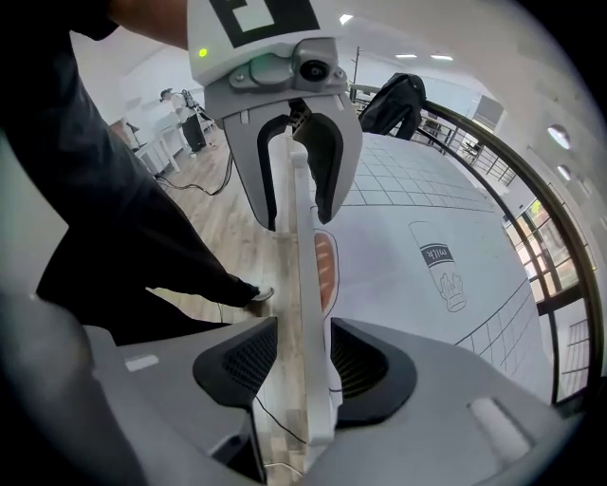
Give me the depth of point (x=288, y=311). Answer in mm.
The depth is 865 mm.

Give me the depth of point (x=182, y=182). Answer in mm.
The depth is 1507 mm.

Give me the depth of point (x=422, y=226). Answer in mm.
The depth is 257 mm.

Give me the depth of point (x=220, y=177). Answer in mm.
The depth is 1479 mm.

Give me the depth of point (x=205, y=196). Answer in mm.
The depth is 1341 mm.

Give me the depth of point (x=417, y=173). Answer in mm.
The depth is 373 mm.

